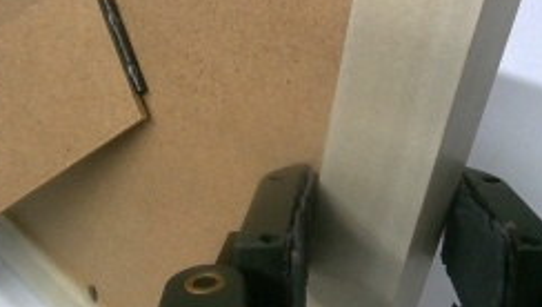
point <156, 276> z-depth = 0.189 m
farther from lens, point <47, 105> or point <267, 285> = Point <47, 105>
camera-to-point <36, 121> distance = 0.191 m
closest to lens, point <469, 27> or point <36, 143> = Point <469, 27>
